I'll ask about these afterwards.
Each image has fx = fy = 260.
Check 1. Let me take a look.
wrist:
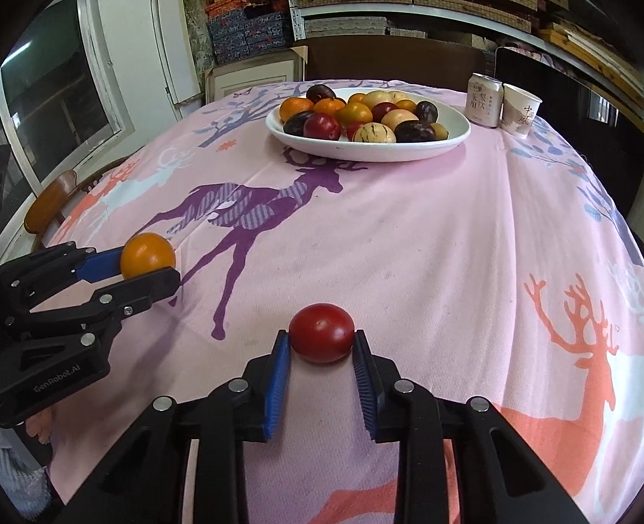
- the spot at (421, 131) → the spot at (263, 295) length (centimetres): 19.5
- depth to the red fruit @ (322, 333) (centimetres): 11.0
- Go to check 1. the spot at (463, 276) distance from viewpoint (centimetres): 14.7
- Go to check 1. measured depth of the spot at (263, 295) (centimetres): 15.5
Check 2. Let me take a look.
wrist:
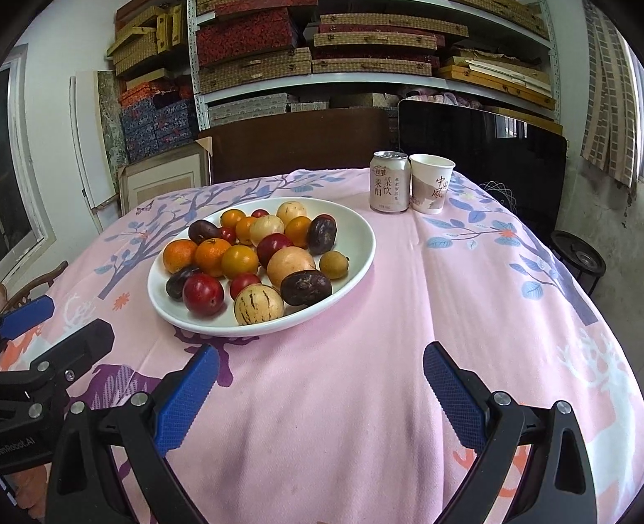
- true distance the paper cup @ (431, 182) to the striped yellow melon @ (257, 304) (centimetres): 30.2
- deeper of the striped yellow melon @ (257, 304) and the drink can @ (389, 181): drink can
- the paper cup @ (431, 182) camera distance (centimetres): 34.3
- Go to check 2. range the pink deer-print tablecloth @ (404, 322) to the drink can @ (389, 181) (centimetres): 23.1
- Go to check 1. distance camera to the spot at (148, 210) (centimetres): 24.3
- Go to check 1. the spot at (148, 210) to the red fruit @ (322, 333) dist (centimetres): 25.7
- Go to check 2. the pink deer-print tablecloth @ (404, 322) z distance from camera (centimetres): 20.7
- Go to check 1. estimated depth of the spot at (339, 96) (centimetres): 35.5
